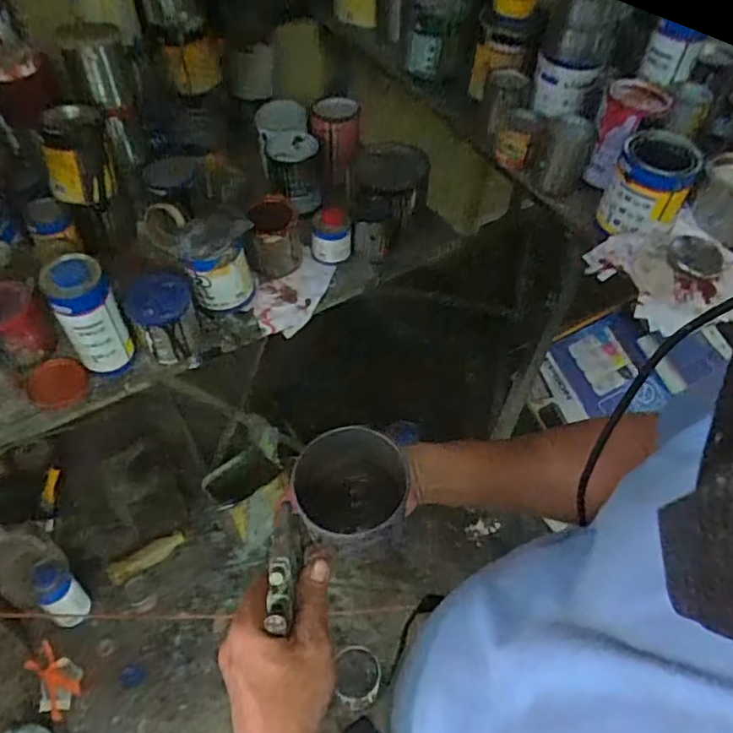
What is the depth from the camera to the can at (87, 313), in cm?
93.8
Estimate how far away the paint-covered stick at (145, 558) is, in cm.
151.7
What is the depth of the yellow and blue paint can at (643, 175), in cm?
89.2
